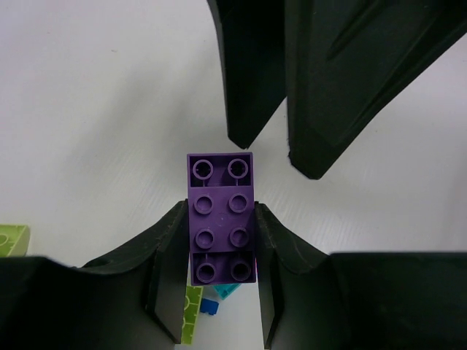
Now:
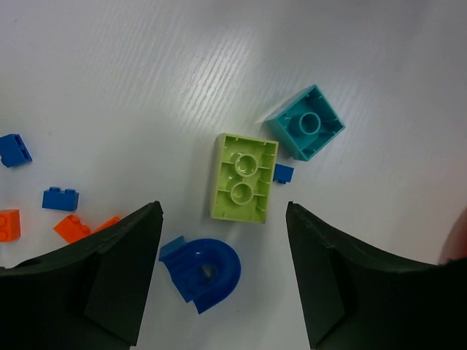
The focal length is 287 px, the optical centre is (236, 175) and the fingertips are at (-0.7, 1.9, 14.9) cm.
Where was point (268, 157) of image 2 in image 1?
[196, 297]
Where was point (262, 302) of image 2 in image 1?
out of view
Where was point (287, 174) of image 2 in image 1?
[213, 308]
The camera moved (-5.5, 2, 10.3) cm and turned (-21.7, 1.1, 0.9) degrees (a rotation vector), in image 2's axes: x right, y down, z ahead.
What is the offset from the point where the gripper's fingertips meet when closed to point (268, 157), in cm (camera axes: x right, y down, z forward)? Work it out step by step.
Match in image 1: (196, 297)
Lens distortion: small
Without the rotation = (196, 297) rotated by (21.7, -1.1, -0.9) degrees = (195, 182)
Disparity in x = 195 - 268 = -73 px
Pixels from centre = 195 - 236 = -41 px
Depth = (focal length × move right - pixels from centre × move ahead) / disparity = (287 × (-5.5) - (-41) × 10.3) / (-73) = (-1578.5 - (-422.3)) / (-73) = -1156.2 / (-73) = 15.8 cm
Right of the camera = (x - centre x) × depth / focal length = (268 - 236) × 15.8 / 287 = 1.8 cm
Down from the camera = (y - centre y) × depth / focal length = (157 - 175) × 15.8 / 287 = -1.0 cm
From the fingertips = (right, down, depth) - fingertips = (1.8, -1.0, 15.8) - (-0.7, 1.9, 14.9) = (2.5, -2.9, 0.9) cm
Between the fingers? no
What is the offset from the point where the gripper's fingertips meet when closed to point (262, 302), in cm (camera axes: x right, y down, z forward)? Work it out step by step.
Match in image 1: out of view, so can't triangulate
Depth by eye ≈ 19.4 cm
Right of the camera = (x - centre x) × depth / focal length = (262 - 236) × 19.4 / 287 = 1.8 cm
Down from the camera = (y - centre y) × depth / focal length = (302 - 175) × 19.4 / 287 = 8.6 cm
From the fingertips = (right, down, depth) - fingertips = (1.8, 8.6, 19.4) - (-0.7, 1.9, 14.9) = (2.5, 6.7, 4.5) cm
Between the fingers? no
